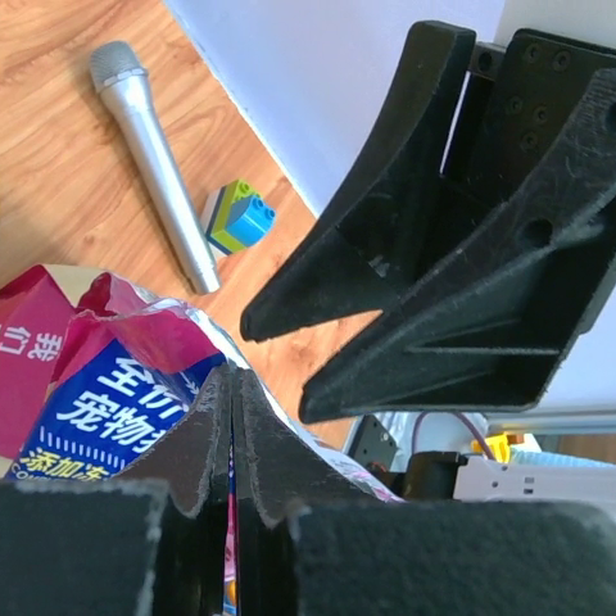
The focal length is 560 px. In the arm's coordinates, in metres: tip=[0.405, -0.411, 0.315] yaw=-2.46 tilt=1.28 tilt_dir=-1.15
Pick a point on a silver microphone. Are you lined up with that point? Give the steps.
Silver microphone: pixel (119, 76)
Going straight down, the gripper lands at: (24, 419)
Offset right in the image ~ 0.080 m
Offset up in the image ~ 0.299 m
Image right, in the arm's axes = (cos(yaw), sin(yaw)) = (cos(-2.46), sin(-2.46)) = (-0.777, -0.630)
Image up, in the arm's axes = (-sin(yaw), cos(yaw)) = (0.630, -0.777)
Move = offset right * image right + offset up * image up = 0.080 * (-0.777, -0.630) + 0.299 * (0.630, -0.777) = (0.126, -0.283) m
New position = tip + move = (0.405, -0.411) + (0.126, -0.283) = (0.531, -0.694) m
Distance to move = sqrt(0.126**2 + (-0.283)**2) = 0.310 m
Lined up (within 0.02 m)? 0.310 >= 0.02, so no
